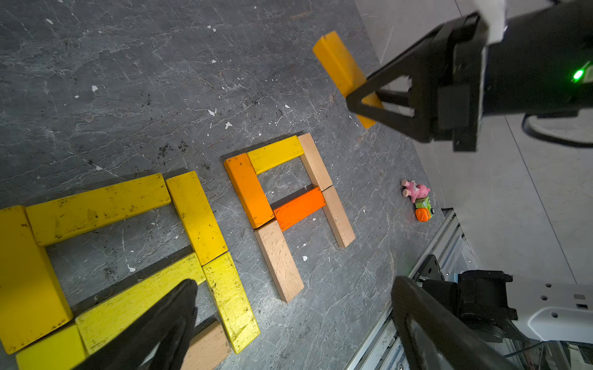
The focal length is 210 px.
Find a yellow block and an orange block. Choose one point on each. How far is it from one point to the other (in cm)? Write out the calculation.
Yellow block: pixel (60, 219), depth ≈ 16.2 cm
Orange block: pixel (289, 213), depth ≈ 28.0 cm
Gap in the image plane ≈ 17.7 cm
Depth gap = 28.0 − 16.2 = 11.8 cm
Total distance = √(gap in the image plane² + depth gap²) = √(17.7² + 11.8²) = 21.3 cm
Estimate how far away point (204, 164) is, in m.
0.25
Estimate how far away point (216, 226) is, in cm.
22.5
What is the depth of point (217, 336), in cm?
20.1
